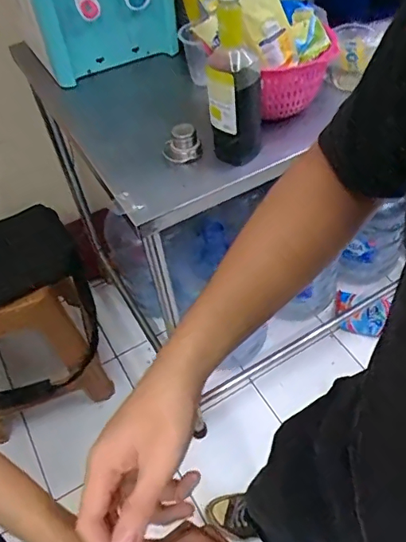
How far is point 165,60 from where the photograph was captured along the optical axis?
3.508 feet

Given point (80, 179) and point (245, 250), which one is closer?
point (245, 250)

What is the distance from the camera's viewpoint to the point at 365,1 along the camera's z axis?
0.976 m

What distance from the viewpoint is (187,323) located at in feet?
1.373

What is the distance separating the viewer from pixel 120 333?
1.485 meters

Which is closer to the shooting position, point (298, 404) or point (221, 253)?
point (221, 253)

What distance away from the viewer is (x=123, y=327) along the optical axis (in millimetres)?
1486

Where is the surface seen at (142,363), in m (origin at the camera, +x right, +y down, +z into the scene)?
(-0.178, 0.272, 1.527)

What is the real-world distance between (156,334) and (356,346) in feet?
1.932

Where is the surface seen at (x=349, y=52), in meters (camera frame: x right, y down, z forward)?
(0.267, -0.400, 0.888)

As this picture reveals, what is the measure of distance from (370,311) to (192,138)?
34.64 inches

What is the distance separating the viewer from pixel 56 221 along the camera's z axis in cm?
136.8

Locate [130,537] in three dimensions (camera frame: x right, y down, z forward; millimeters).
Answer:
(-48, 180, 354)

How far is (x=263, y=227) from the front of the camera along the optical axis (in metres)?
0.427

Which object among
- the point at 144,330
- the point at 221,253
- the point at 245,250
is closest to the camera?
the point at 245,250

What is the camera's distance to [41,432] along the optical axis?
51.98 inches

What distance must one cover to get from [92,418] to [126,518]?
3.531ft

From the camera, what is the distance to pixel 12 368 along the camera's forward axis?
3.996 ft

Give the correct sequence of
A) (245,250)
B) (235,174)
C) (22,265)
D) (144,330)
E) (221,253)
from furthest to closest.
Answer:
(144,330), (22,265), (221,253), (235,174), (245,250)

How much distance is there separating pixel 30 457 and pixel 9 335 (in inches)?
16.12

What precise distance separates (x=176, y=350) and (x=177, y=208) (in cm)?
38.4

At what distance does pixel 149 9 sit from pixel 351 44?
38.1 cm
